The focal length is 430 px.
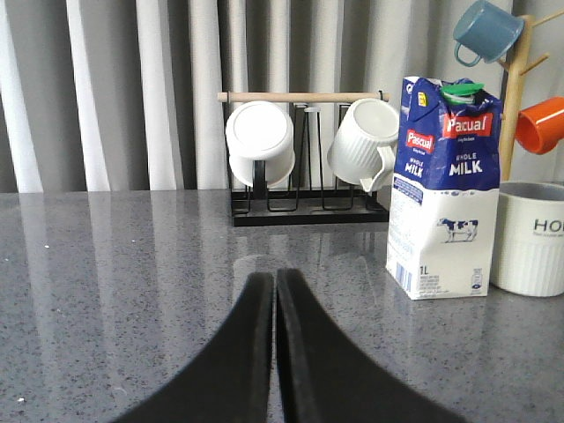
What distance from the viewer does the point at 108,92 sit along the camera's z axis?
0.715 metres

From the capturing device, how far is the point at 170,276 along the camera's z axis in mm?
445

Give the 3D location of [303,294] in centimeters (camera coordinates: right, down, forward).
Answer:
(0.5, 2.3, 9.7)

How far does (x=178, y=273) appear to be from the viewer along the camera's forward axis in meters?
0.449

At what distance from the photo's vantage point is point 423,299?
0.400 m

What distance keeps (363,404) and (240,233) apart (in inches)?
19.89

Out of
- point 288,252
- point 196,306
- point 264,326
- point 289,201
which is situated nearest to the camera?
point 264,326

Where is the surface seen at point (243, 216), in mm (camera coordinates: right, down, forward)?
(-52, 32, 582)

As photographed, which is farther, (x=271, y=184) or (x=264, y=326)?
(x=271, y=184)

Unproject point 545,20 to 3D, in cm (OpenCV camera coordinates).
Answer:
(39.2, -25.6, 64.9)

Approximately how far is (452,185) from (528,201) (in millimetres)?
78

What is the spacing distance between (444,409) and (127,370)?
0.969 feet

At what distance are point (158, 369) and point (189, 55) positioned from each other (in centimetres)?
56.1

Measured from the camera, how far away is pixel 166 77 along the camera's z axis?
710 mm

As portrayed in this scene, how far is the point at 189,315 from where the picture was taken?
0.373 meters

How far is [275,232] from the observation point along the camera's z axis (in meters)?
0.565

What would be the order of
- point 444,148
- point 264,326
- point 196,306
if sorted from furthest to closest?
point 196,306, point 444,148, point 264,326

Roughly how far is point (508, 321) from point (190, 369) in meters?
0.369

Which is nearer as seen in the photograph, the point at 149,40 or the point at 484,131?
the point at 484,131

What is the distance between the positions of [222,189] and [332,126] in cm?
22.2

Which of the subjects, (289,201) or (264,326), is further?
(289,201)

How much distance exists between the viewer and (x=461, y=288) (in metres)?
0.399

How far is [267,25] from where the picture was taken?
0.709m
